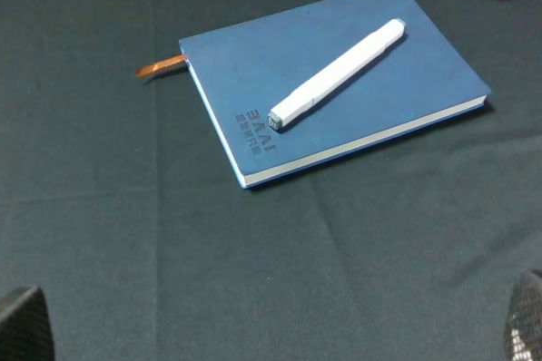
> Would the white pen remain out ahead of the end effector after it moves 200 mm forward?
A. No
B. Yes
B. Yes
> Does the end effector have to travel left to line up with the blue notebook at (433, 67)?
A. Yes
B. No
B. No
> With a tolerance of 30 mm, is the gripper pointed at the white pen?
A. No
B. Yes
A. No
